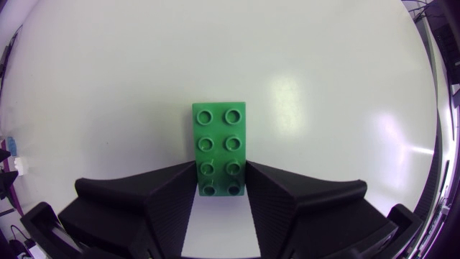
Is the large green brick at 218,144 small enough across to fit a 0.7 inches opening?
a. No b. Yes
a.
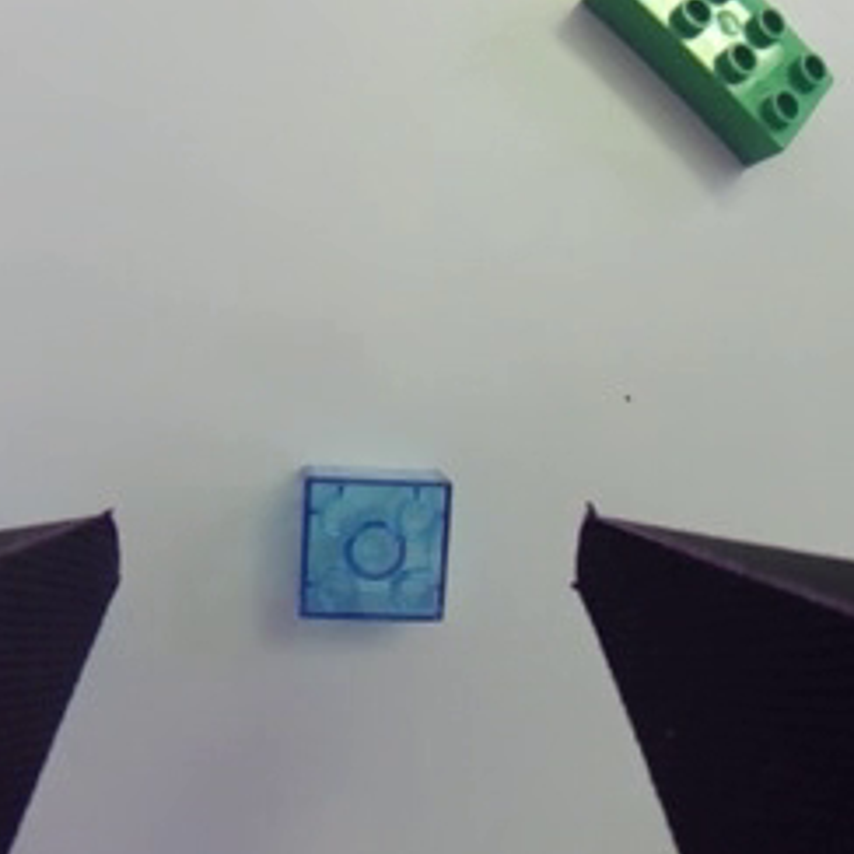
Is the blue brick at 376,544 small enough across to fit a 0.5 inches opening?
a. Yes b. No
b.
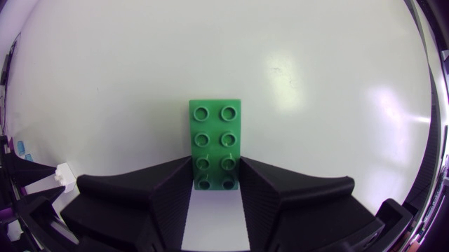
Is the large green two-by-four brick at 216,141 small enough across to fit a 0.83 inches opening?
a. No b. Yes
a.
